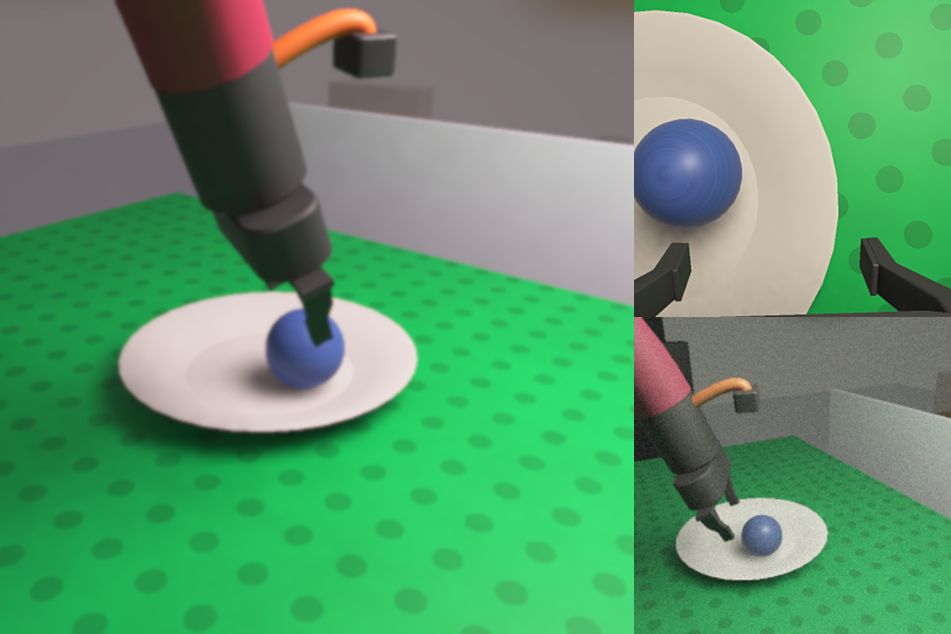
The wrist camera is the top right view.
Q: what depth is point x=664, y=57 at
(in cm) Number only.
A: 25.7
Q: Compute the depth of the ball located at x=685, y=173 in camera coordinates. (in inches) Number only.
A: 7.7
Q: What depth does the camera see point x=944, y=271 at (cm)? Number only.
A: 24.9
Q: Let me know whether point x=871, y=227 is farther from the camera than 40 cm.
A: nope
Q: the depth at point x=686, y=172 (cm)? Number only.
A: 19.6
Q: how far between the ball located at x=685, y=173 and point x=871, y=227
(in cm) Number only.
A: 13.0
